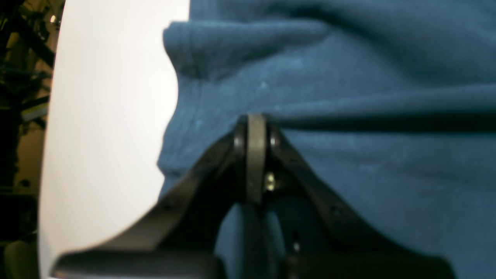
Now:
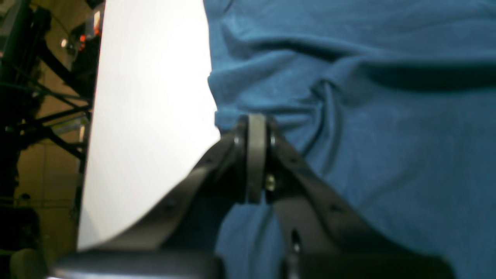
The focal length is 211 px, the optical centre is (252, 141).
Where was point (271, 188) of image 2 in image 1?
on the gripper
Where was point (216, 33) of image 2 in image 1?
out of view
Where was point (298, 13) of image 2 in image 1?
out of view
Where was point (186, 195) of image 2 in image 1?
on the gripper
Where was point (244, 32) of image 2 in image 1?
out of view
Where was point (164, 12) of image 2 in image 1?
out of view
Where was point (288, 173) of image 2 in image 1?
on the gripper
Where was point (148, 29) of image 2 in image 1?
out of view
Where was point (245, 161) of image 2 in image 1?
on the gripper
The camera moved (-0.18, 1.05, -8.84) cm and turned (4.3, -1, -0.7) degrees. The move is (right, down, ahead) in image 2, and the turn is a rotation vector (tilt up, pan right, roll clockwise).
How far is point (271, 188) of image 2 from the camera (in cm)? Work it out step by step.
Same point in image 1: it moves with the camera, so can't triangulate
Depth: about 10.0 cm
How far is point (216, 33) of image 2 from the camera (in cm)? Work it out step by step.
Same point in image 1: out of view, so can't triangulate
Depth: about 23.6 cm
